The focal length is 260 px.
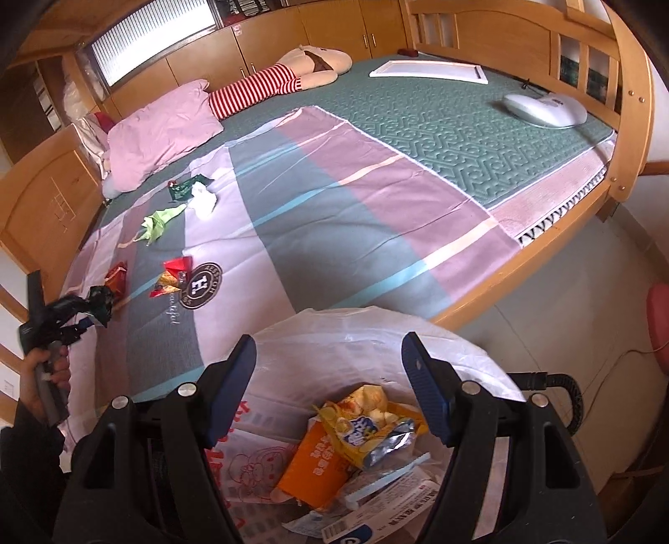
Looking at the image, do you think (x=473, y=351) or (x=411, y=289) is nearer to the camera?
(x=473, y=351)

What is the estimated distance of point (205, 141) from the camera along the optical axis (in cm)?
75.4

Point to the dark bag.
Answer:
[98, 299]

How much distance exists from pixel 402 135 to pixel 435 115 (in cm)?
14.8

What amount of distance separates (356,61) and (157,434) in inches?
69.89

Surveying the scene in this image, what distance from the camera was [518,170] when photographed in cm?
34.3

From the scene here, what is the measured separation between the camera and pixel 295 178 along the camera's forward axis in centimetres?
44.0

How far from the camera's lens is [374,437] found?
0.212 m

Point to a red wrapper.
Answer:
(118, 279)

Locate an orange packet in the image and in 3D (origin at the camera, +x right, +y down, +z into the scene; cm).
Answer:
(318,465), at (-1.4, 21.0, 22.2)

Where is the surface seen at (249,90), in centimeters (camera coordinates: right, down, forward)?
(-35.0, -77.6, 86.4)

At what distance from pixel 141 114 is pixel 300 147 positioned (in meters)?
0.905

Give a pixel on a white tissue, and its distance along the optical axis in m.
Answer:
(205, 201), 0.436 m

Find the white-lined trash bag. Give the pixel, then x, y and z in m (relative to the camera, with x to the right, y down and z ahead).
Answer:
[376, 331], at (0.031, 0.041, 0.172)

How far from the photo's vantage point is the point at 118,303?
37.0 centimetres

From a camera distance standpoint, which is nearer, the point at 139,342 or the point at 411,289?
the point at 411,289

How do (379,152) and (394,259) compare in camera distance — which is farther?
(379,152)

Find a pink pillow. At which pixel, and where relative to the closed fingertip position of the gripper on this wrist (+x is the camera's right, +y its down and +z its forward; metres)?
[163, 126], offset (-0.652, -0.600, 0.592)

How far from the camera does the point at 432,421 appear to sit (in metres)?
0.073

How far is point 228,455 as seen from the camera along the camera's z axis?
192 mm

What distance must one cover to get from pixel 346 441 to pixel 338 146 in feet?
1.639

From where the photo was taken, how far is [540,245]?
0.287 meters

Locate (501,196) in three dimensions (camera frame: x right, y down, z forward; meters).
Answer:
(0.257, -0.114, 0.316)
